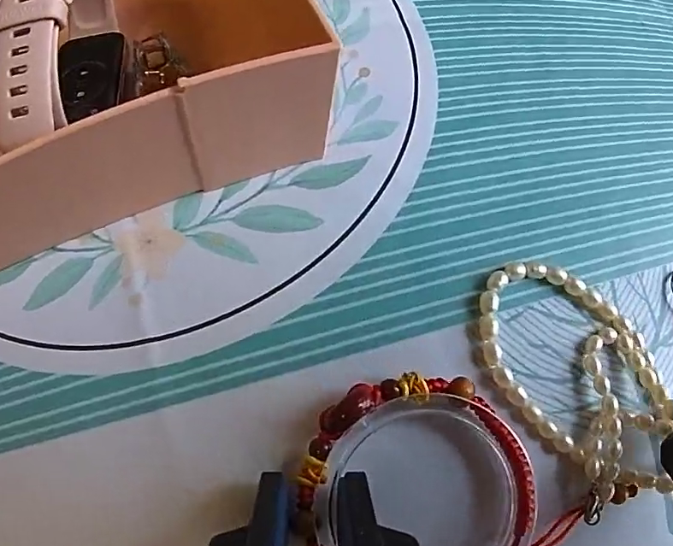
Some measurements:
Query: How far back from the lens is the surface at (124, 97)? Answer in a sentence.
Result: It's roughly 147 millimeters from the lens.
Query: How far back from the lens is the surface at (530, 504)? Answer in a sentence.
Result: It's roughly 123 millimeters from the lens.
Query: How far back from the lens is the surface at (584, 463)? Answer in a sentence.
Result: It's roughly 132 millimeters from the lens.
Query: How far back from the lens is the surface at (384, 86)? Answer in a sentence.
Result: It's roughly 163 millimeters from the lens.
Query: How far back from the lens is the surface at (109, 378)? Answer in a sentence.
Result: It's roughly 127 millimeters from the lens.
Query: How far back from the lens is the surface at (363, 17)? Answer in a sentence.
Result: It's roughly 172 millimeters from the lens.
Query: How far back from the lens is the surface at (235, 77)? Tell me briefly.
Result: Maybe 103 millimeters.
Query: How far is the surface at (584, 463) to the surface at (384, 86)? Tell me briefly.
Result: Approximately 130 millimeters.
